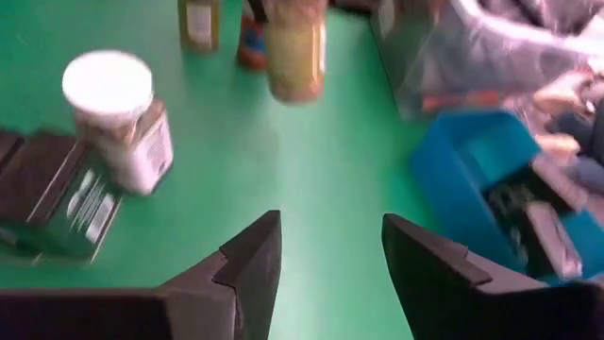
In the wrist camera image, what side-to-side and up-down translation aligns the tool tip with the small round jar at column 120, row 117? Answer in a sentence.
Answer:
The sideways and vertical offset from the gripper's axis to the small round jar at column 120, row 117 is 0.118 meters to the left and 0.023 meters up.
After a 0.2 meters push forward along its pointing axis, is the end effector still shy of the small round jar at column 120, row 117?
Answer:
nope
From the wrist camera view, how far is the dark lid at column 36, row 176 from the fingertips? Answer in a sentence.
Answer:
The gap from the gripper tips to the dark lid at column 36, row 176 is around 0.167 meters.
